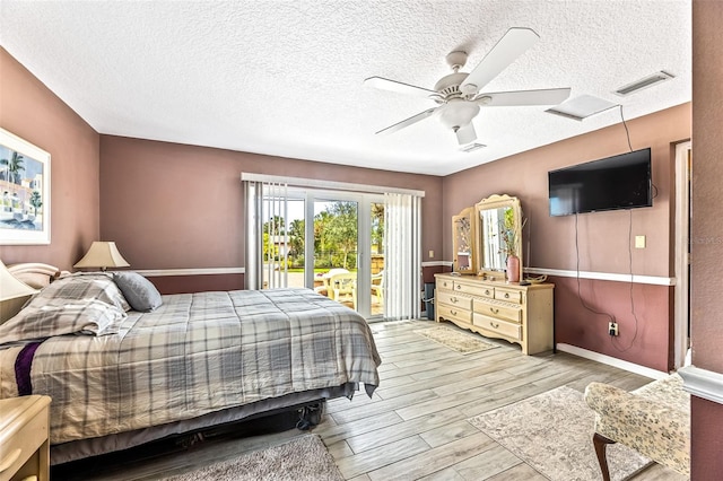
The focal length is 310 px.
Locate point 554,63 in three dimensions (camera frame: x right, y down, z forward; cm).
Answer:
(132, -121, 214)

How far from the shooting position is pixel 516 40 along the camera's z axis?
1467mm

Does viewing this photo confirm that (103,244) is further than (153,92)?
Yes

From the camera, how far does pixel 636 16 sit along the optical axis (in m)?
1.70

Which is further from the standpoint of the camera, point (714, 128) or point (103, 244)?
point (103, 244)

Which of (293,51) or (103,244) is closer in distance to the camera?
(293,51)

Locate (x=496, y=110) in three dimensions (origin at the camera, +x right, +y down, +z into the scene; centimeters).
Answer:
(126, -122, 291)

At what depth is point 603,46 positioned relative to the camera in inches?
76.9

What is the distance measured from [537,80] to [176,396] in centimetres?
322

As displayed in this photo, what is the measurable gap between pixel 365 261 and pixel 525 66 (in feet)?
11.5

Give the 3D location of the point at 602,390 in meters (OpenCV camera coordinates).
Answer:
(1.16, 0.72, 1.50)

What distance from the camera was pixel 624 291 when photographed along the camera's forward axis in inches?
126

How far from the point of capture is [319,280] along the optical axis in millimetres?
4793

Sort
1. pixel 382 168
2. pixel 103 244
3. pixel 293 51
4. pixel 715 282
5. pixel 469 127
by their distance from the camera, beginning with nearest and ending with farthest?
pixel 715 282 → pixel 293 51 → pixel 469 127 → pixel 103 244 → pixel 382 168

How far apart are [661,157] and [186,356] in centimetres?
424

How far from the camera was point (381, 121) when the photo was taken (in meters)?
3.16

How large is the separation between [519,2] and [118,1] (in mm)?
2076

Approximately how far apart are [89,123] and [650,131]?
5591mm

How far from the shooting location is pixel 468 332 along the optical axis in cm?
444

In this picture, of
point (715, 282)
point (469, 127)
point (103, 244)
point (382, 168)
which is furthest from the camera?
point (382, 168)

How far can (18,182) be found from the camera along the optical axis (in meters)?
2.13

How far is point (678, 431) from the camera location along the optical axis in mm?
1234

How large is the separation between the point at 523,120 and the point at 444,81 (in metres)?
1.58
